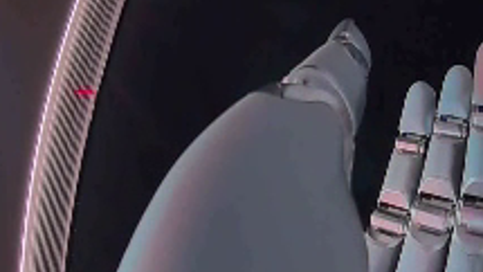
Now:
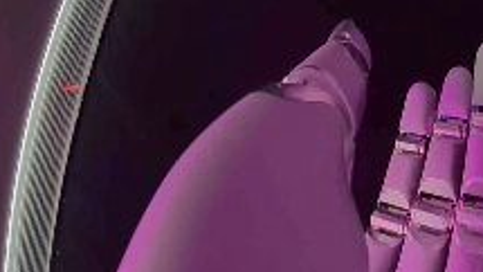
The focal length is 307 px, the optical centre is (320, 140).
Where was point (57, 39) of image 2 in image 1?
[68, 44]
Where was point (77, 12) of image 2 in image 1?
[88, 17]
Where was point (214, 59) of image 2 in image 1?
[226, 61]
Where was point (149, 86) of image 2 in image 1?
[161, 89]
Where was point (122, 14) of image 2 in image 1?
[132, 18]
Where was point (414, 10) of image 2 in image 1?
[424, 8]
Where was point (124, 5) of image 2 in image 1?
[135, 9]
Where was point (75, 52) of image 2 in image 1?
[86, 57]
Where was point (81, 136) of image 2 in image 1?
[95, 139]
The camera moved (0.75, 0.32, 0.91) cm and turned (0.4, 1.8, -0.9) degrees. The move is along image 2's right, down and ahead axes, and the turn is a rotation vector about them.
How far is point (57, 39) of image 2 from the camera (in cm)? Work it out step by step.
In image 1: (68, 44)
Lens distortion: too large to triangulate
Depth: about 96.4 cm
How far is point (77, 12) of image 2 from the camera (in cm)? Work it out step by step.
In image 1: (88, 17)
Lens distortion: too large to triangulate
Depth: about 103.3 cm
